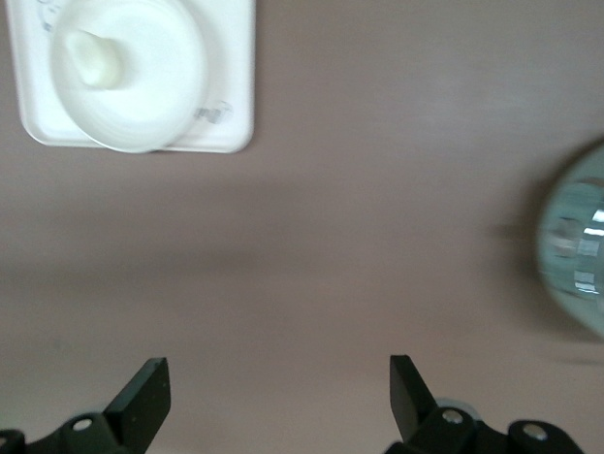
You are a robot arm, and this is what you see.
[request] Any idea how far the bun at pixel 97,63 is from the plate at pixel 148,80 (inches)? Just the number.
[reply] 2.3
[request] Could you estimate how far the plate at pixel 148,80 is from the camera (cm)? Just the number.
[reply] 46.8
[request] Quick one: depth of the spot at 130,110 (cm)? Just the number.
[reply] 47.9
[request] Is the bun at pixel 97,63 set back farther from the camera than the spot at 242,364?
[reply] No
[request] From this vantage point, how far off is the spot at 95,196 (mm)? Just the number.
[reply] 514
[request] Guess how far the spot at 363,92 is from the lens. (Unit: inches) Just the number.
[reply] 17.6
